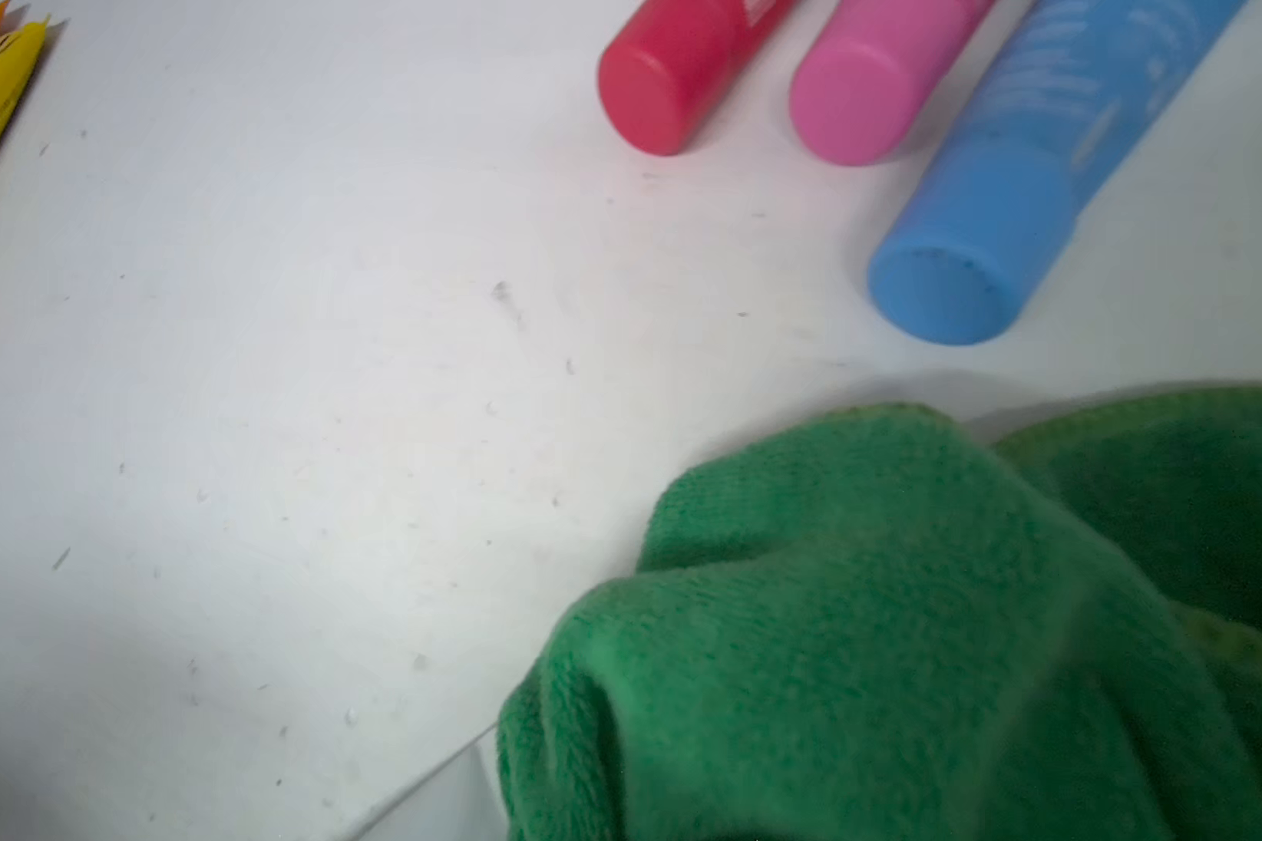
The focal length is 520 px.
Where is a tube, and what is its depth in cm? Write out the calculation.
Pixel: (1083, 78)
Opposite edges: (974, 94), (1101, 185)
Apparent span = √((1101 − 974)² + (185 − 94)²) = 156 px
Actual span ≈ 2.9 cm
Distance = focal length × actual span / apparent span = 520 × 2.9 / 156 = 9.7 cm
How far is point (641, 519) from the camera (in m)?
0.116
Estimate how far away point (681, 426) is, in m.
0.119
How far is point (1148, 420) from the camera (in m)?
0.091
